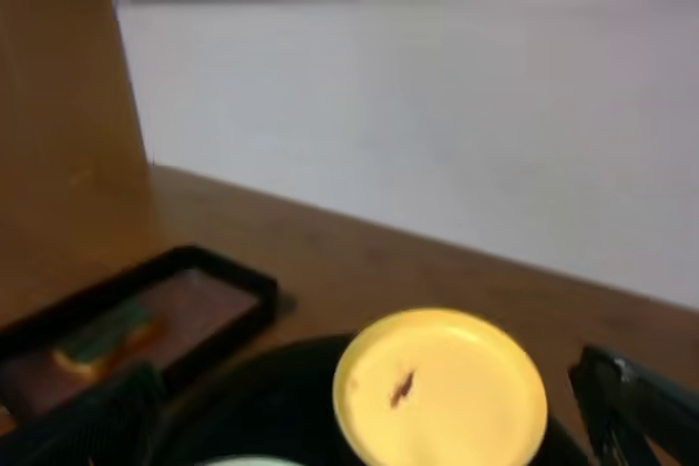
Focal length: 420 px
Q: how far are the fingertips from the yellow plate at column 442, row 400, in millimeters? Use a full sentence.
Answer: From the end effector fingertips to the yellow plate at column 442, row 400 it is 330 mm.
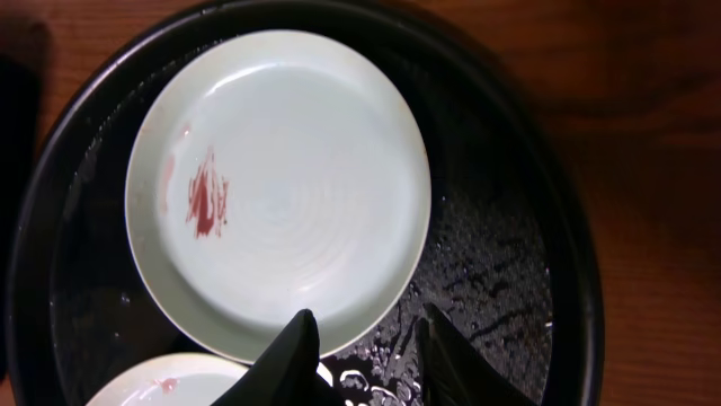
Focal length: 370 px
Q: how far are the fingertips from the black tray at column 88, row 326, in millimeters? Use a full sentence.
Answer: From the end effector fingertips to the black tray at column 88, row 326 it is 243 mm.
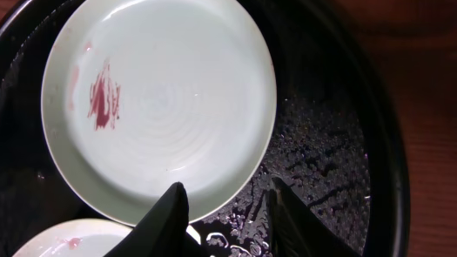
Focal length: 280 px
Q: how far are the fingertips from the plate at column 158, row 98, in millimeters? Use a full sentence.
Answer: From the end effector fingertips to the plate at column 158, row 98 it is 137 mm.
